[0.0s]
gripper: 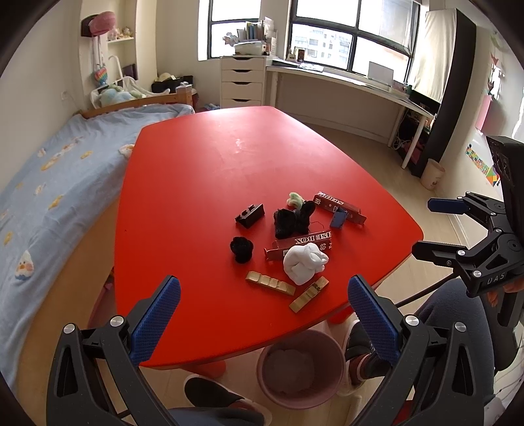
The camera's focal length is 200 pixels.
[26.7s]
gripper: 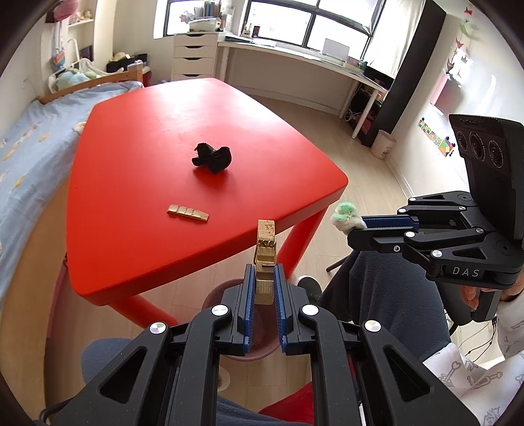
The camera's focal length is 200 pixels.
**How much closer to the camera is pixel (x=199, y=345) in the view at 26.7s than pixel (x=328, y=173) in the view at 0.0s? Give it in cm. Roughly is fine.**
34

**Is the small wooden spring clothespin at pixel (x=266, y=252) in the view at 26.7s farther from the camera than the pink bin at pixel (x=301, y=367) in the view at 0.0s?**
no

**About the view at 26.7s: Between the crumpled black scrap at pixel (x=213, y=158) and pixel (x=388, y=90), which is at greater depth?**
pixel (x=388, y=90)

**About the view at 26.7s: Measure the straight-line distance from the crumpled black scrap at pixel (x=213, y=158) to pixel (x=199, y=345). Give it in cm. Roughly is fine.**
28

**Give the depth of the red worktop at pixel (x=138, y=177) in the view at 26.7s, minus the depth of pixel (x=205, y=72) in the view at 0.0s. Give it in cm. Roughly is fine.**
-137

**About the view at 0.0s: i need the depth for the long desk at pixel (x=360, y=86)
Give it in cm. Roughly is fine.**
108

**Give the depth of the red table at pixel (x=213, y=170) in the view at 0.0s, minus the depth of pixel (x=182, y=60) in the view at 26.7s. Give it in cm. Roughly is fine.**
-68

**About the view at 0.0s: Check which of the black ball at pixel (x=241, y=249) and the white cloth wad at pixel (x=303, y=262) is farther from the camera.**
black ball

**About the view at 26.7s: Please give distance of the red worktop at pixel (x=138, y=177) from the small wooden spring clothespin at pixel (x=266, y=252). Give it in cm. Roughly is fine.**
28

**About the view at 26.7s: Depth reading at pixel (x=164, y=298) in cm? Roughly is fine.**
60

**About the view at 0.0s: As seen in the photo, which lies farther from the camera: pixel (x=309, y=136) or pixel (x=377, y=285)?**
pixel (x=309, y=136)

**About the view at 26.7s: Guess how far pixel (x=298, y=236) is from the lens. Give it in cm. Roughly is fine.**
54

